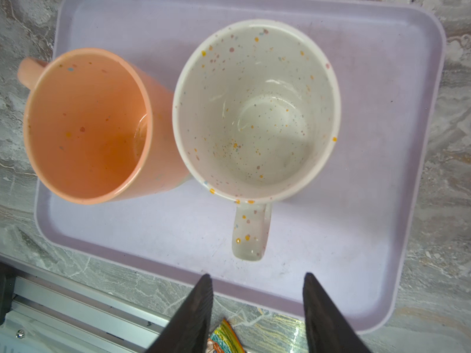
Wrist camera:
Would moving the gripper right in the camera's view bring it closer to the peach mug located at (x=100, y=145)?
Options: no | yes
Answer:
no
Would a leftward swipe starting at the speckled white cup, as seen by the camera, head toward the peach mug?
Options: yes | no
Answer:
yes
